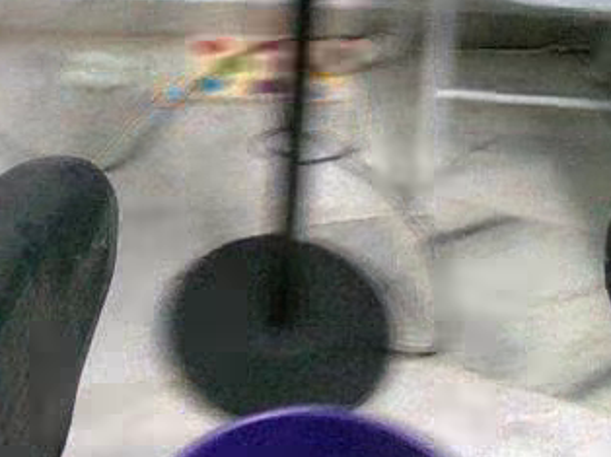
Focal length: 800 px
Taking point (12, 421) as the reference, point (495, 319) is farther away by 37.9 in.
Looking through the camera, point (553, 422) is about 36.5 in away.
Point (185, 411) and point (553, 422) are 16.5 in apart.
The z-distance from the camera to point (45, 286) is 3.0 in.
